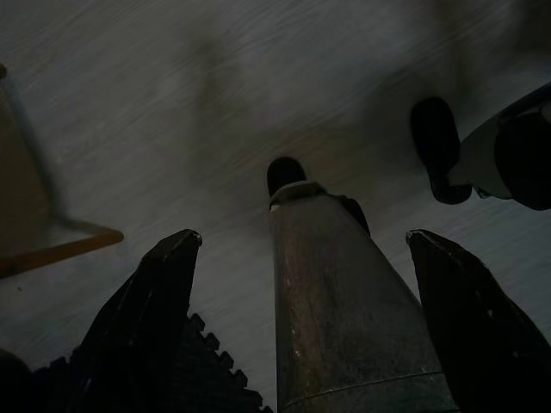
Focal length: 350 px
Input: what depth is the spot at (155, 280) at
Output: 7.8 centimetres.
Input: Please tell me the depth of the spot at (482, 15) as seen from the camera.
Output: 56.8 centimetres.
Input: Say the depth of the spot at (301, 14).
Output: 57.2 centimetres.
Input: What's the spatial distance between the spot at (301, 14) and the spot at (155, 280)?
Output: 59.6 centimetres.
Input: Say the depth of the spot at (112, 244).
Output: 62.7 centimetres.
Input: What's the length of the vector from the spot at (59, 196) to the spot at (473, 234)?
Output: 76.7 centimetres.
Input: How far does the spot at (230, 174) lie from the point of view of this shot?
Output: 62.4 centimetres.
Input: Range to the spot at (59, 196)?
Output: 64.5 centimetres.
